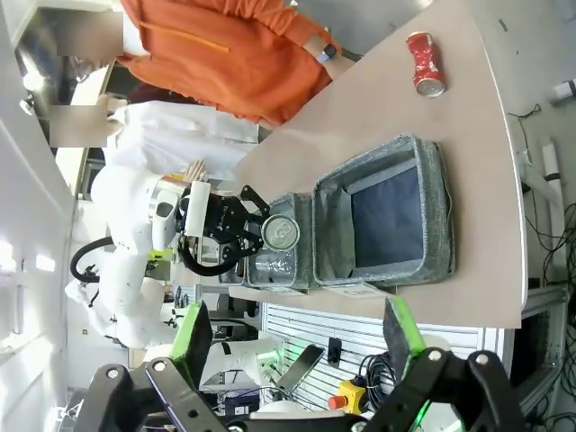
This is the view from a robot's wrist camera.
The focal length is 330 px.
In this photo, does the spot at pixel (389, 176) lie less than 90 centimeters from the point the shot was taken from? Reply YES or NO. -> YES
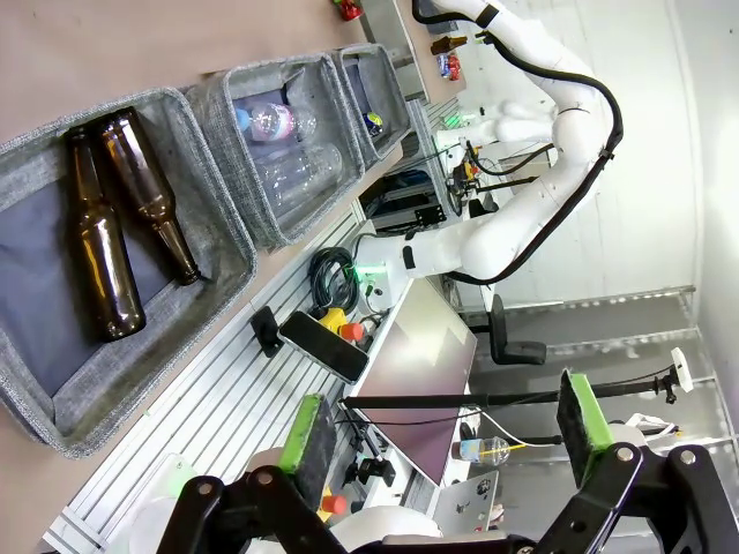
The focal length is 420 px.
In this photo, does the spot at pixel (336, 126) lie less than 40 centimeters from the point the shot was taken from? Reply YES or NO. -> NO
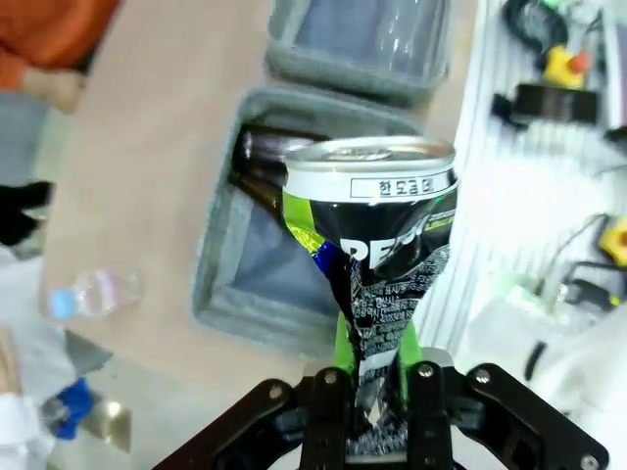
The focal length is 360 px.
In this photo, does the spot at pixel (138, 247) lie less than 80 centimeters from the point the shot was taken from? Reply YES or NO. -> YES
